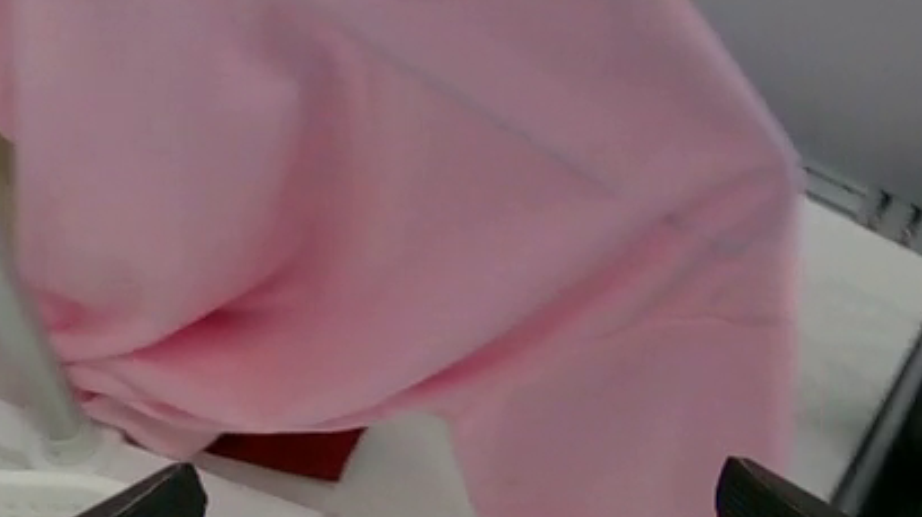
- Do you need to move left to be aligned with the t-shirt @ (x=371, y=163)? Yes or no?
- Yes.
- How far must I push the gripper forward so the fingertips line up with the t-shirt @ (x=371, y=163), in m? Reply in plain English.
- The remaining forward travel before the fingers are even with the t-shirt @ (x=371, y=163) is 0.205 m.
